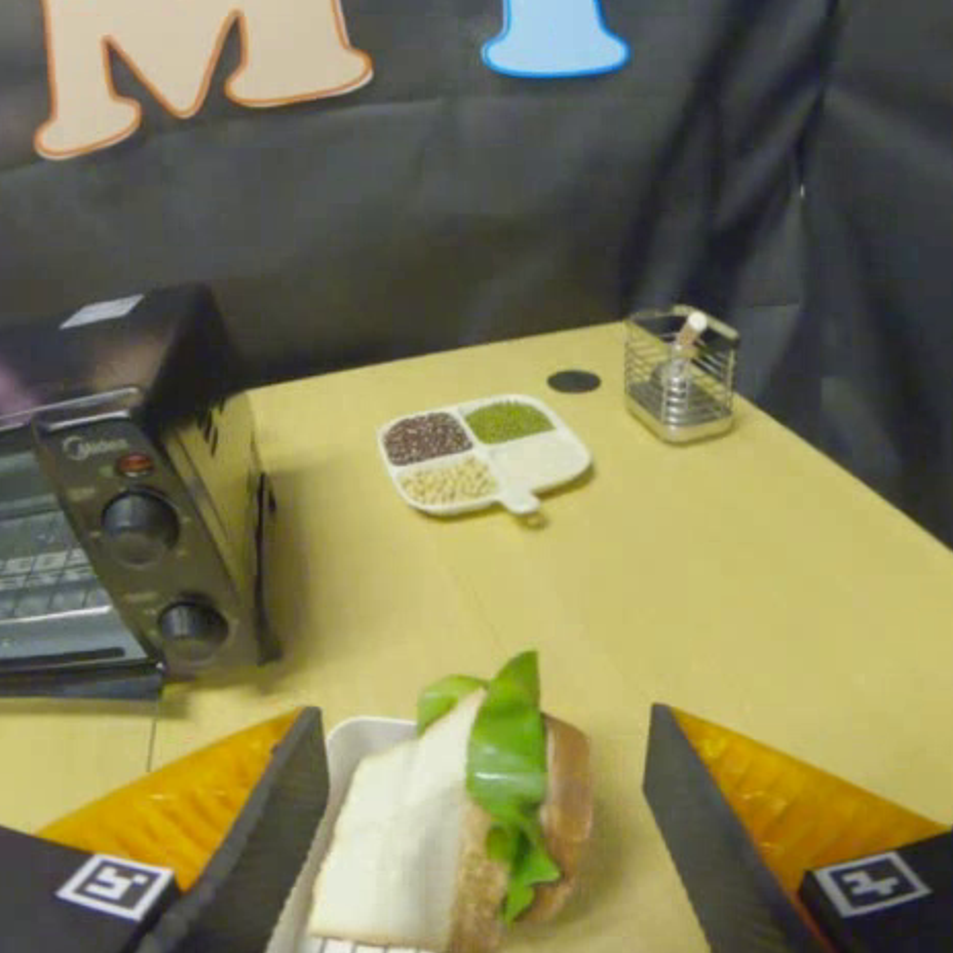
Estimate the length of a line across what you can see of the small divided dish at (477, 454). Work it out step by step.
Real size: about 15.3 cm
Edges: (391, 478), (580, 440)
Size in pixels = sqrt((580 - 391)^2 + (478 - 440)^2) = 193 px
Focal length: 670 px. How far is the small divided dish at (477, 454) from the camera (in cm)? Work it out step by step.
Depth = focal length * real size / size in pixels = 670 * 15.3 / 193 = 53.1 cm
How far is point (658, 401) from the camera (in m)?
0.543
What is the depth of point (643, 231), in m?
0.752
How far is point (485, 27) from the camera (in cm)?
57.0
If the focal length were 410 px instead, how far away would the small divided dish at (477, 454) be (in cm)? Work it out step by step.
Depth = focal length * real size / size in pixels = 410 * 15.3 / 193 = 32.5 cm
